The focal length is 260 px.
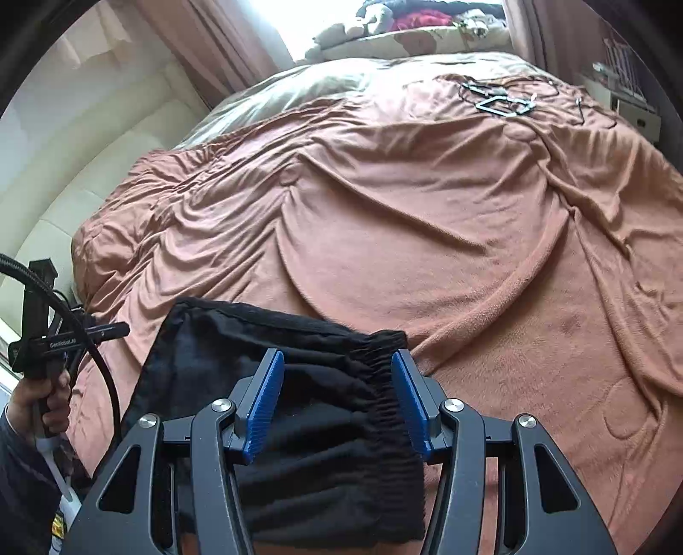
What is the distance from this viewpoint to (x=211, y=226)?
0.425 m

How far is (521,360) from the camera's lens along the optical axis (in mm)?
166

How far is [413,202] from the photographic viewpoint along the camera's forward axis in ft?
0.980

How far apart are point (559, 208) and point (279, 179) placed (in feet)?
1.362

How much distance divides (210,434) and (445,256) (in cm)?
24.2

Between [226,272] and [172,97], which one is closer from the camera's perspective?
[226,272]

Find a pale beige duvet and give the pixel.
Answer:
(298, 92)

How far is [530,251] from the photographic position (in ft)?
0.682

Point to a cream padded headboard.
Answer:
(64,170)

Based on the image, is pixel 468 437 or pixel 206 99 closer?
pixel 468 437

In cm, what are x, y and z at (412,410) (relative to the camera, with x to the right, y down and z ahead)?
(2.4, 4.1, 8.3)

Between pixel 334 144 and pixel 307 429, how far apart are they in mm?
410

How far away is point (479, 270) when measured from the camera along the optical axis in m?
0.223

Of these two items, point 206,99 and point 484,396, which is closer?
point 484,396

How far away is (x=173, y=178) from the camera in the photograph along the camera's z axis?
2.108ft

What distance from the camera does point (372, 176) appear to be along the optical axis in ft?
1.141

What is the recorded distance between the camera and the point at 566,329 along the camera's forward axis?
0.522 feet

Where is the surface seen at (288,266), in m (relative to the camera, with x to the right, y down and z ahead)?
(-0.061, -0.028, 0.311)

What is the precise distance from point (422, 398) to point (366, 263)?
20.7 cm
